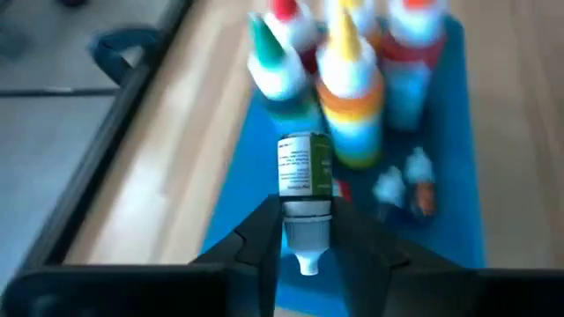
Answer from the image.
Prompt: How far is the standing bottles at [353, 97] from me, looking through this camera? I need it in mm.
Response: About 149mm

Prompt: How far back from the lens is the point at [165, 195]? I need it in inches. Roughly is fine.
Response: About 10in

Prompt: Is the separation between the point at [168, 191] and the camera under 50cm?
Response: Yes

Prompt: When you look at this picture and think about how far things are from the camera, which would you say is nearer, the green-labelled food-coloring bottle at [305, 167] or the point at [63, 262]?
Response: The green-labelled food-coloring bottle at [305, 167]

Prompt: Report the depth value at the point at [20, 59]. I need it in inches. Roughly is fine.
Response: About 97in

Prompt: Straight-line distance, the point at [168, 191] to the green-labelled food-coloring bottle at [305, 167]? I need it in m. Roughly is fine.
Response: About 0.20m

